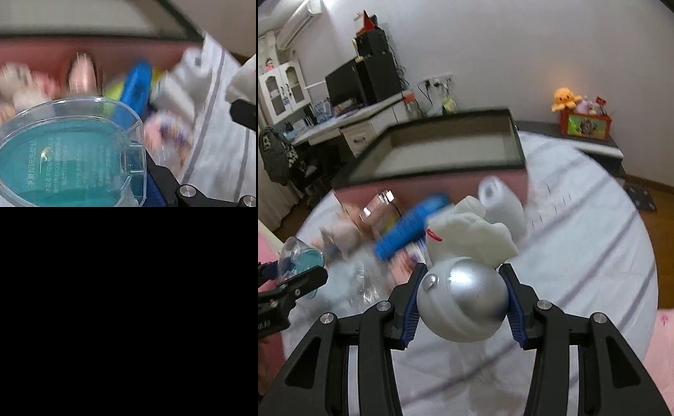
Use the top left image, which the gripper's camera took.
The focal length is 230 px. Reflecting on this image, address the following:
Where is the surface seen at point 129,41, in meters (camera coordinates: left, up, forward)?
(-0.003, 0.066, 0.248)

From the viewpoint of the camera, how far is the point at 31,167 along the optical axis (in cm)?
9.4

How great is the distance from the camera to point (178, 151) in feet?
0.682

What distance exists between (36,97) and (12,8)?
0.669 feet

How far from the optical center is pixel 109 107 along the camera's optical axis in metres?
0.118

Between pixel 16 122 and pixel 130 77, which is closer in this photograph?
pixel 16 122

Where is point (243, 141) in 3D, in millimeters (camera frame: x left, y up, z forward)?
(-154, -51, 277)

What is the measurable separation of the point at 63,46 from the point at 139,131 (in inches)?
5.55

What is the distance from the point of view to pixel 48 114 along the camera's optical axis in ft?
0.368

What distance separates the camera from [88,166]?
0.330 ft

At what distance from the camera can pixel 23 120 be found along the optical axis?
0.353 ft

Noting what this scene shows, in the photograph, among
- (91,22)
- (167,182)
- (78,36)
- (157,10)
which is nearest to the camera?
(167,182)

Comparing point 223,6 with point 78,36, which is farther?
point 223,6

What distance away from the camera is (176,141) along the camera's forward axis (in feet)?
0.698

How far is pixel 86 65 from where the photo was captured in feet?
0.699

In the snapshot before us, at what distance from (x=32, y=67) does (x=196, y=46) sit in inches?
8.33

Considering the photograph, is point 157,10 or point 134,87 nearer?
point 134,87

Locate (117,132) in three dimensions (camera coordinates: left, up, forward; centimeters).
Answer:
(0.5, -1.4, 11.4)

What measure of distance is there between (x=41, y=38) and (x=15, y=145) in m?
0.133

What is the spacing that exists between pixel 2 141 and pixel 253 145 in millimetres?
298

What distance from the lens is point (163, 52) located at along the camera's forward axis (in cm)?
28.6

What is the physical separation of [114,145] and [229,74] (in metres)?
0.331

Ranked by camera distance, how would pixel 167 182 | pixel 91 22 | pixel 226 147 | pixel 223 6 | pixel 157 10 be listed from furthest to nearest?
pixel 223 6 > pixel 157 10 > pixel 91 22 > pixel 226 147 > pixel 167 182
